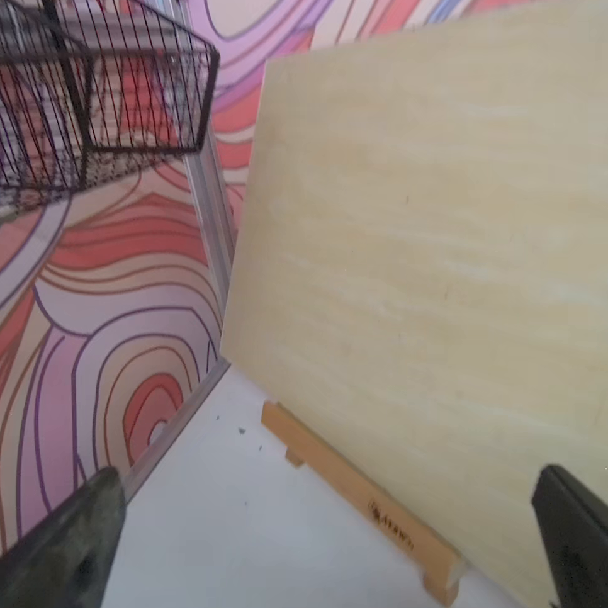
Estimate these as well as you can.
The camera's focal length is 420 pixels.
Which horizontal and vertical shift centers the end effector on the small wooden easel near [442, 564]?
[A] left 3 inches; up 7 inches [B] left 3 inches; down 7 inches [C] right 3 inches; up 7 inches [D] right 3 inches; down 7 inches
-> D
Which way should the end effector shift to line up with the board near [585, 239], left or right?
[A] right [B] left
-> A
Would a 2 inches advance of the TCP along its approach vector fall short of the small wooden easel near [442, 564]?
[A] Yes [B] No
-> A
